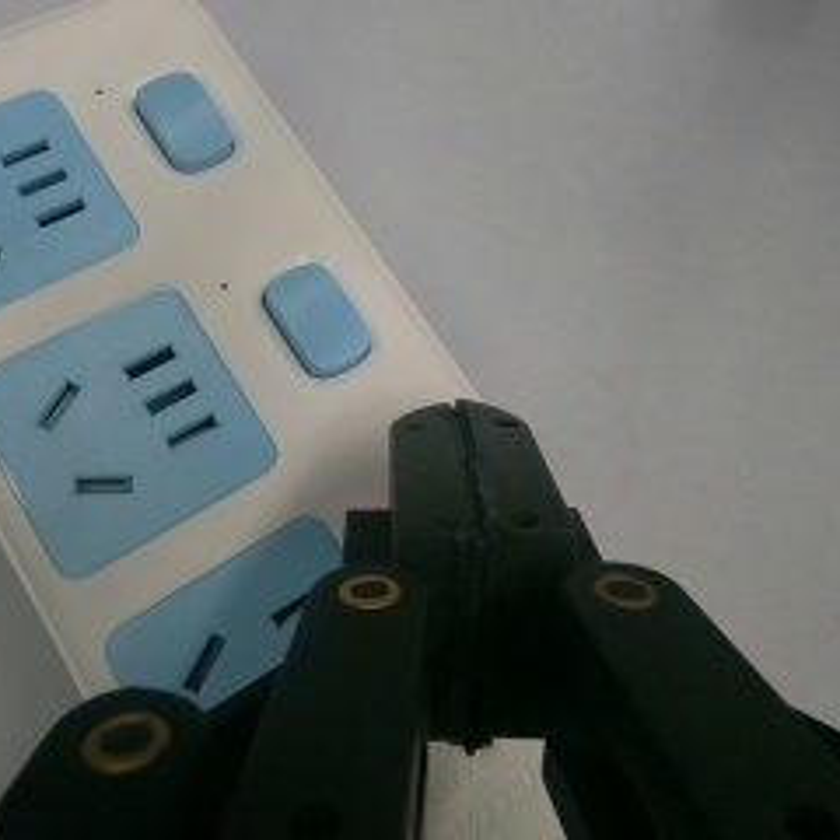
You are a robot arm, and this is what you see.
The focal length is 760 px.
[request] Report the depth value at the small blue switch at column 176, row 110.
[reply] 12.6 cm
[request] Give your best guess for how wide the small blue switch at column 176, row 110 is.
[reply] 1.1 cm
